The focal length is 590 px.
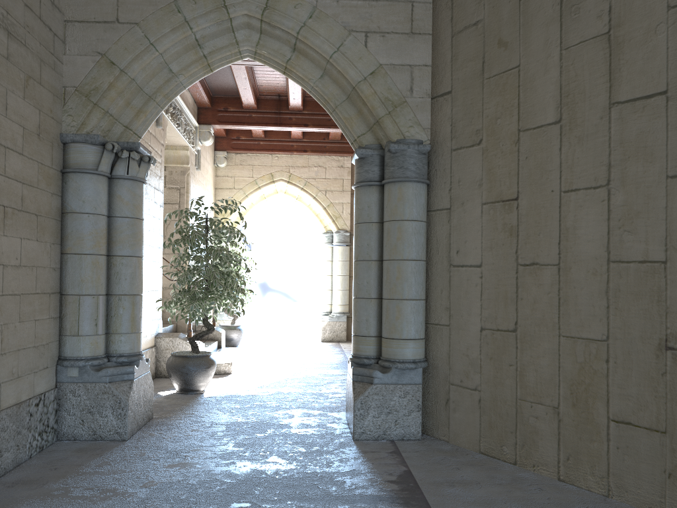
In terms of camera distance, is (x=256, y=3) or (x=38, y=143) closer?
(x=38, y=143)

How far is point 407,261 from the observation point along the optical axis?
342cm

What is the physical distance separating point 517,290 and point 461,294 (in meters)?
0.40

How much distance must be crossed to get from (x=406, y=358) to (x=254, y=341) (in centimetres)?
597

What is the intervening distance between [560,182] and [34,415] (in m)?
2.86

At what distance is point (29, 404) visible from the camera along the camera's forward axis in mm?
2947

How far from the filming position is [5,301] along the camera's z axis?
2.73 meters

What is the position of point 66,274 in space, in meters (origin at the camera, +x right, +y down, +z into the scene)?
(-1.54, -0.04, 3.31)

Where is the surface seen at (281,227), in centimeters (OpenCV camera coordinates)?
(-107, -101, 1106)

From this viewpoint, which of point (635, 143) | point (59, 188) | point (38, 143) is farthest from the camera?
point (59, 188)

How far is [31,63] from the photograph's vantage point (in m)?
2.95

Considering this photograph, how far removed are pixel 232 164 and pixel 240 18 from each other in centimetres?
580

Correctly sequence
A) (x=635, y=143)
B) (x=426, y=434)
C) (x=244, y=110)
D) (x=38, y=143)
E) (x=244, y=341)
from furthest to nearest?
(x=244, y=341)
(x=244, y=110)
(x=426, y=434)
(x=38, y=143)
(x=635, y=143)

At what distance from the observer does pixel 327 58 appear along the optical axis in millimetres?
3457

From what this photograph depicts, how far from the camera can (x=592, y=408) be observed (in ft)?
8.56

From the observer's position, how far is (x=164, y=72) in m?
3.52

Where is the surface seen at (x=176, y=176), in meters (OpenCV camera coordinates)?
(-1.96, -1.26, 7.08)

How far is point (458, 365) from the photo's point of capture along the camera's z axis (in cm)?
333

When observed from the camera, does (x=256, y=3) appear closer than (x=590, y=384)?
No

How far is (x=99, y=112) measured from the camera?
3.35m

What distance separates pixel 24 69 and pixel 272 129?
4.96 m

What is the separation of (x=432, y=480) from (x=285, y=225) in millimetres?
8687

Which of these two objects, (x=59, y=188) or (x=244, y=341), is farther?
(x=244, y=341)
